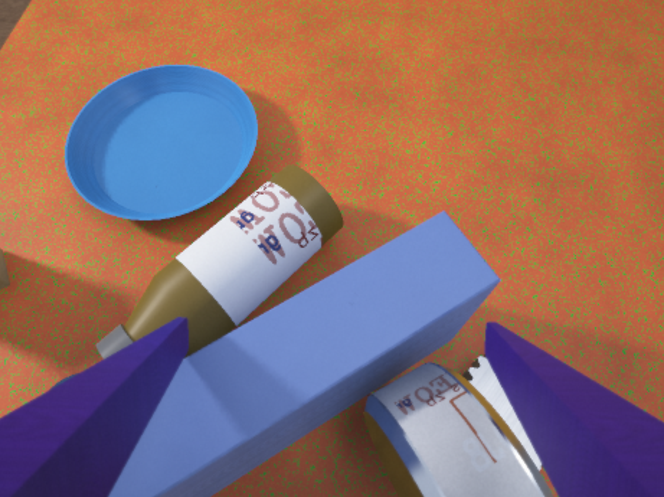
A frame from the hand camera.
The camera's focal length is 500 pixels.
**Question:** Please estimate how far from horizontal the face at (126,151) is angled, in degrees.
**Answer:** ~0 degrees

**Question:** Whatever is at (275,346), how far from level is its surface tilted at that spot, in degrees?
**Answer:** ~0 degrees

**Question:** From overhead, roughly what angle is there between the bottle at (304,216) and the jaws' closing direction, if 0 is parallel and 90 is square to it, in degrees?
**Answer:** ~47 degrees

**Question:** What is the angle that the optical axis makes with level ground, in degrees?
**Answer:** ~66 degrees

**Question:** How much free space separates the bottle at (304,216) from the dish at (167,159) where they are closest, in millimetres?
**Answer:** ~18 millimetres

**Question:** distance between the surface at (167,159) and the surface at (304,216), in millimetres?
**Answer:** ~111 millimetres

